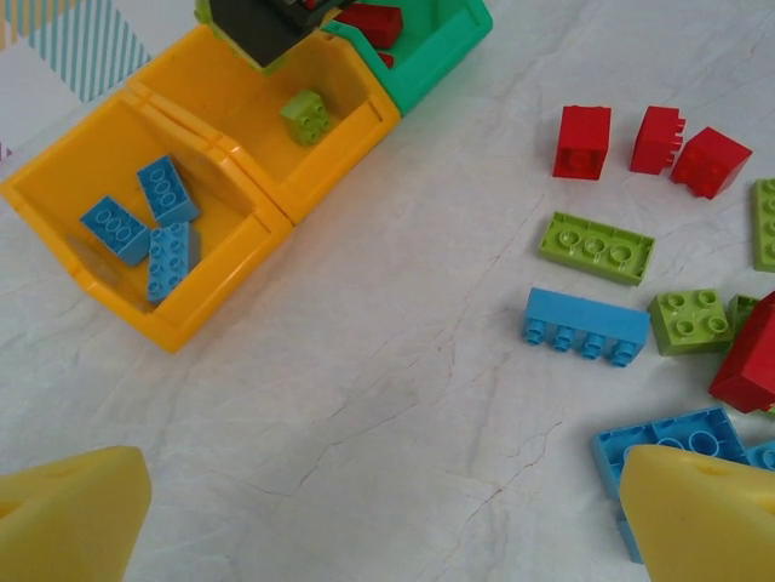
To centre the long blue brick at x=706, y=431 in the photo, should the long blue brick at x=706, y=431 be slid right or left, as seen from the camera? left
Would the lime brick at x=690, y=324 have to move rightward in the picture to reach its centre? no
